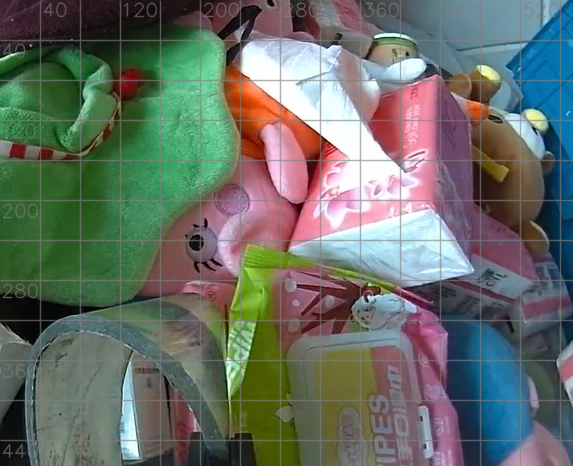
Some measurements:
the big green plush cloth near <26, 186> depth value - 15 cm
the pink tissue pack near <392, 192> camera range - 18 cm
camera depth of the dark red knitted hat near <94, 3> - 18 cm
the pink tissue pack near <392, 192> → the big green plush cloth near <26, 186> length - 15 cm
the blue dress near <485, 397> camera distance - 20 cm
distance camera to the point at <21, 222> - 14 cm
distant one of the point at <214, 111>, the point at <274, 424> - the point at <214, 111>
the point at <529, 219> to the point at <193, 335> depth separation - 21 cm
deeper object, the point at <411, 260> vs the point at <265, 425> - the point at <411, 260>
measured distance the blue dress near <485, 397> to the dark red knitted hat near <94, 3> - 30 cm
